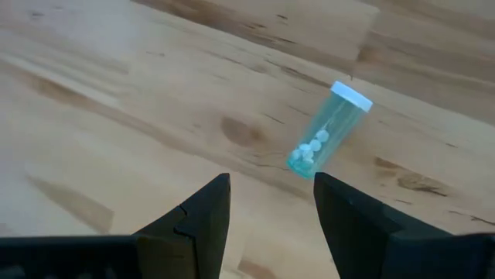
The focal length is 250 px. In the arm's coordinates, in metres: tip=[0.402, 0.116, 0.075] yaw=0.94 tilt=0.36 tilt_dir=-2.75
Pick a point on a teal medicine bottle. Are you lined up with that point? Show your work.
Teal medicine bottle: pixel (326, 133)
Spot straight below the gripper: (298, 149)
Gap right in the picture ~ 0.019 m
Gap up in the picture ~ 0.011 m
Picture right, in the arm's axes = (cos(yaw), sin(yaw)) = (cos(0.94), sin(0.94)) = (0.590, 0.808)
Picture up, in the arm's axes = (-sin(yaw), cos(yaw)) = (-0.808, 0.590)
Move = gap right * picture right + gap up * picture up = 0.019 * (0.590, 0.808) + 0.011 * (-0.808, 0.590) = (0.002, 0.022) m
Goal = tip + move = (0.402, 0.116) + (0.002, 0.022) = (0.404, 0.138) m
Length of the move = sqrt(0.002**2 + 0.022**2) = 0.022 m
Lined up (within 0.02 m)? 0.022 >= 0.02, so no
